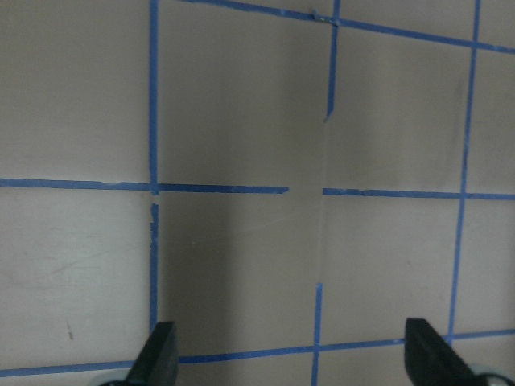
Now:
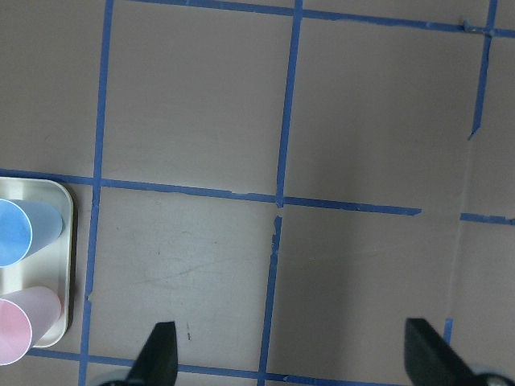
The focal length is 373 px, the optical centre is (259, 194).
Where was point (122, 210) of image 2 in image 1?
out of view
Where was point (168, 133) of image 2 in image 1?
[23, 125]
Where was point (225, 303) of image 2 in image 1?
[107, 296]
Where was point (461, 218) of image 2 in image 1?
[323, 193]
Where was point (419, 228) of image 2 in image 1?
[288, 204]
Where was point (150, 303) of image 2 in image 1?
[22, 308]
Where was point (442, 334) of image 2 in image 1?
[315, 295]
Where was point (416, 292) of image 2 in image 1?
[290, 261]
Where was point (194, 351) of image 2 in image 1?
[78, 349]
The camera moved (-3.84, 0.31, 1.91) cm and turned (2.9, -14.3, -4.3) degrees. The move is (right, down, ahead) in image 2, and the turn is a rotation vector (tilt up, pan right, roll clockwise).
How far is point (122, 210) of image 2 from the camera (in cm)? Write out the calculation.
In image 1: out of view, so can't triangulate
Estimated depth ≈ 48.7 cm
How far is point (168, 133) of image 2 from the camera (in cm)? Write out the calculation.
In image 1: (23, 125)
Lens distortion: small
Corrected for the turn = (23, 125) rotated by (-2.9, 14.3, 4.3) degrees = (143, 139)
Shift in x = 143 − 168 = -25 px
Pixels from centre = 143 − 259 = -116 px
Depth = (focal length × move right − pixels from centre × move ahead) ÷ shift = (373 × (-3.84) − (-116) × 1.91) ÷ (-25) = (-1432.32 − (-221.56)) ÷ (-25) = -1210.76 ÷ (-25) = 48.4 cm
